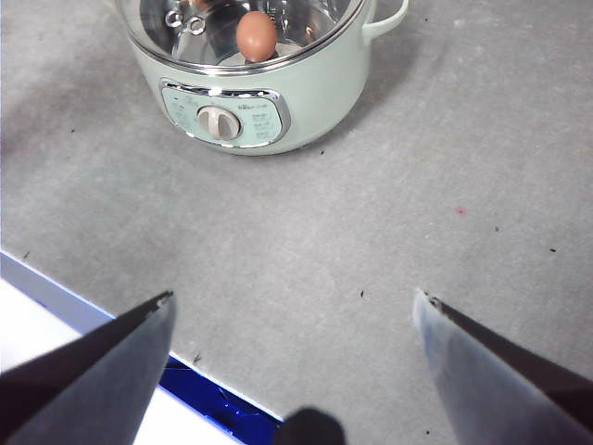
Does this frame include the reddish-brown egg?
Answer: Yes
